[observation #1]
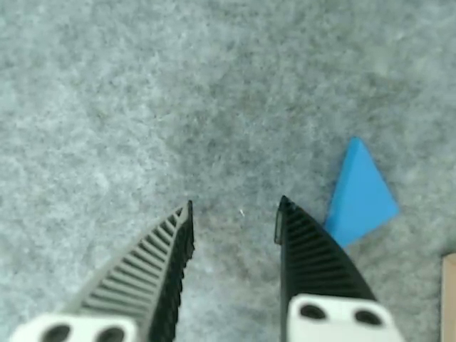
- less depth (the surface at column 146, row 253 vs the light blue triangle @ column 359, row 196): The surface at column 146, row 253
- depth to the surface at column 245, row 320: 144 mm
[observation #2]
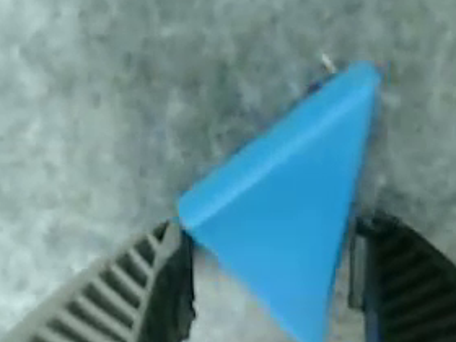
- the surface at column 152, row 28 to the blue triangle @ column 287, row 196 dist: 31 mm
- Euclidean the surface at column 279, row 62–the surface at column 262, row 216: 23 mm
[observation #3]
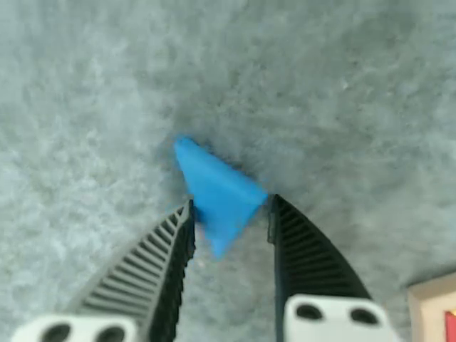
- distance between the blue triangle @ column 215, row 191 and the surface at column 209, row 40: 49 mm
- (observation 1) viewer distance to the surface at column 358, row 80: 117 mm
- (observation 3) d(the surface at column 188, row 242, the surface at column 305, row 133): 56 mm
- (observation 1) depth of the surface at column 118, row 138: 117 mm
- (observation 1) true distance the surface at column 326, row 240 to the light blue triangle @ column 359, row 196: 30 mm
